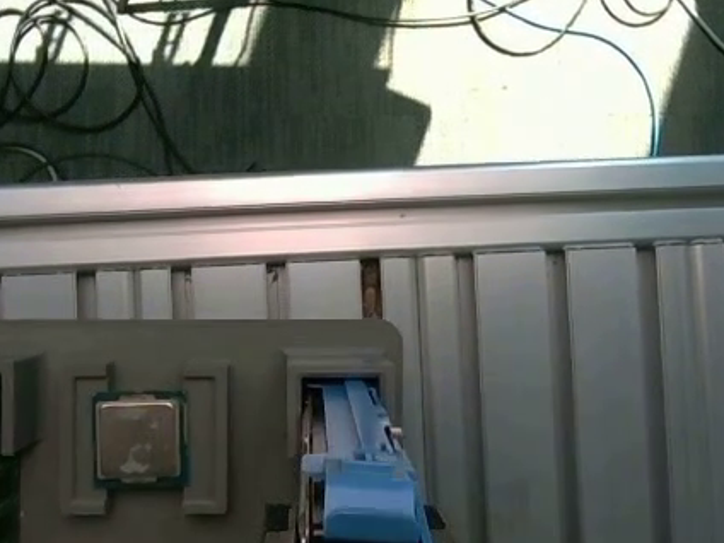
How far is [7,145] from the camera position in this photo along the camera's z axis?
1.112 m

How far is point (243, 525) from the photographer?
0.267 meters

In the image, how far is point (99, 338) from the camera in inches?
10.46

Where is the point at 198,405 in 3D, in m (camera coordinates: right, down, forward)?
(-0.064, 0.053, 0.262)

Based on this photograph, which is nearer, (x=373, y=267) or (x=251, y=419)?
(x=251, y=419)

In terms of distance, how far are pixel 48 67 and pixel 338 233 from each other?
3.412 feet

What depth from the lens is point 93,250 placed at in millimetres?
279

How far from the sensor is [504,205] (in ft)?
0.969

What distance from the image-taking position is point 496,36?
1.196 metres

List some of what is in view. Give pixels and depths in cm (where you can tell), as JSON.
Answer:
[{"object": "disk", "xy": [356, 455]}, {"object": "grey tray", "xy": [238, 349], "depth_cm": 27.1}]

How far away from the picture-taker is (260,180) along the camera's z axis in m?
0.286

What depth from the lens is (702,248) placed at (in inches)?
11.88

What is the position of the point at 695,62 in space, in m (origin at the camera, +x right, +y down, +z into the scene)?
(0.589, -0.370, 1.224)

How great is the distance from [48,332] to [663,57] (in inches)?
48.41

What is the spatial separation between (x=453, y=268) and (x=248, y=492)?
0.125 meters

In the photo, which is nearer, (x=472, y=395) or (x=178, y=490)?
(x=178, y=490)

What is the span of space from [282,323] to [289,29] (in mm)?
991

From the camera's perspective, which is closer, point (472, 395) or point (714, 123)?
point (472, 395)
